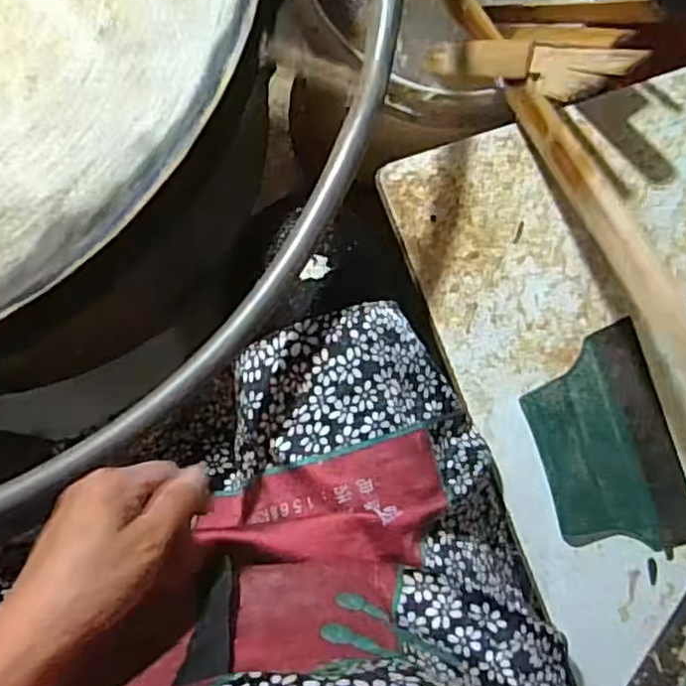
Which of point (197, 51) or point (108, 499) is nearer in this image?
point (108, 499)

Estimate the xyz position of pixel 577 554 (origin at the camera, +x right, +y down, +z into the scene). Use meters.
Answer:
(0.199, 0.178, 0.589)

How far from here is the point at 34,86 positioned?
428 millimetres

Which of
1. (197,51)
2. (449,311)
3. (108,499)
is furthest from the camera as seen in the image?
(449,311)

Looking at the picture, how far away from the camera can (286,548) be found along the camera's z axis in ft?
1.550

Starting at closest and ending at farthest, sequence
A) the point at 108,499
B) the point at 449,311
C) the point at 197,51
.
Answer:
the point at 108,499
the point at 197,51
the point at 449,311

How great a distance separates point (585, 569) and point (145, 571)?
38.3 cm

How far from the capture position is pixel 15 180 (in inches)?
16.61

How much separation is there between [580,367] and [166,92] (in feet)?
1.322

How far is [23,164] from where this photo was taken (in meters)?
0.423

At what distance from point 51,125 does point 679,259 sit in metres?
0.529

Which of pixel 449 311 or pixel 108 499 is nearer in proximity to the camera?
pixel 108 499

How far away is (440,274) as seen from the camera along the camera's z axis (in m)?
0.611

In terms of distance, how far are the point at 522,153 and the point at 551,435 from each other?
0.828 ft

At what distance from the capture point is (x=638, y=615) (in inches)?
23.15

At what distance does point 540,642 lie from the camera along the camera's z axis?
488 mm

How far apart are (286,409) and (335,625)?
0.551ft

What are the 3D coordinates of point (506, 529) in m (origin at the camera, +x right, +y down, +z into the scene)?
(0.139, 0.157, 0.589)

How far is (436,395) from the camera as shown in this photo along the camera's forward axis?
1.796ft

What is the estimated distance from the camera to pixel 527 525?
0.593 meters

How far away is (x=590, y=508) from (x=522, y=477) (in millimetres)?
61

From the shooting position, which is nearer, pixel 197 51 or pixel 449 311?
pixel 197 51

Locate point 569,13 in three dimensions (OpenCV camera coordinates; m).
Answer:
(0.210, -0.304, 0.645)
